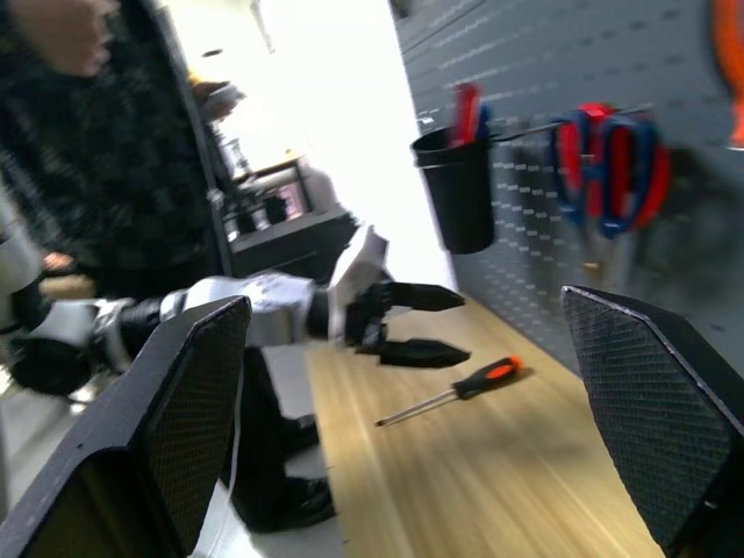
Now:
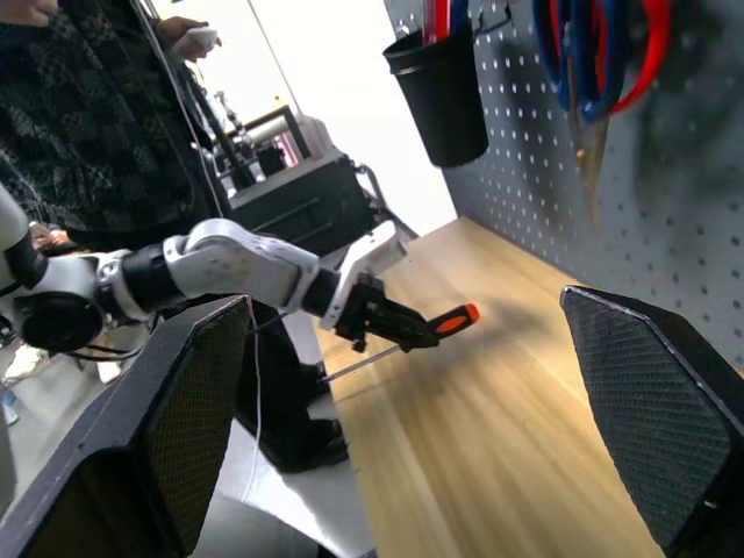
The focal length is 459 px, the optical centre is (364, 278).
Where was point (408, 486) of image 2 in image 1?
out of view
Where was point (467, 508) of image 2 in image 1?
out of view
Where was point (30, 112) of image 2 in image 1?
[62, 151]
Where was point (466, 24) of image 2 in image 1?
[486, 132]
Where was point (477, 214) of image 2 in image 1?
[479, 293]
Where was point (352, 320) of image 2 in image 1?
moved
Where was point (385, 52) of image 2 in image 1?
[412, 147]
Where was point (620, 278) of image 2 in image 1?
hidden
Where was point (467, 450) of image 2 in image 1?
[458, 533]
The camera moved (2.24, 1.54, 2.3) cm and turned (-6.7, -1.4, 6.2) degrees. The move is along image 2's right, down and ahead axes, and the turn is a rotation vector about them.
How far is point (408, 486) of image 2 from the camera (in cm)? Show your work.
In image 1: out of view, so can't triangulate
Depth by eye ≈ 35.2 cm
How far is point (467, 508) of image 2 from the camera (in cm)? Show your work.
In image 1: out of view, so can't triangulate
Depth by eye ≈ 31.6 cm
